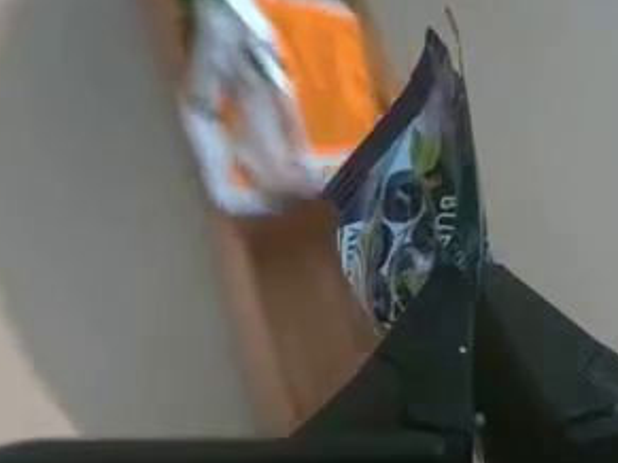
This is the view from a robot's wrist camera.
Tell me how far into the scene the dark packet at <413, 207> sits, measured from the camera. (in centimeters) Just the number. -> 12.6
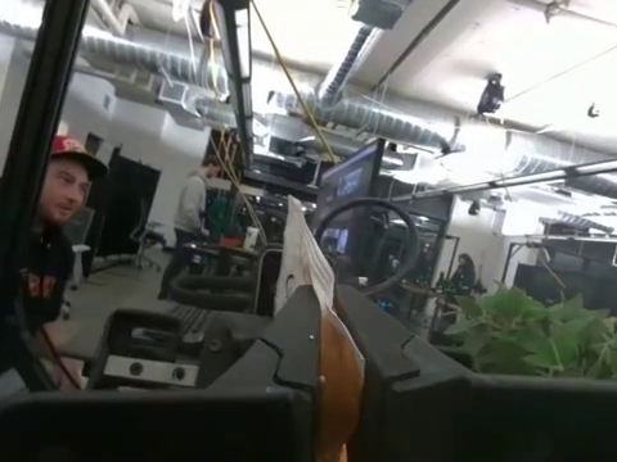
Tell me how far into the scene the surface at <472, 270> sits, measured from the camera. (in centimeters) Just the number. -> 512.1
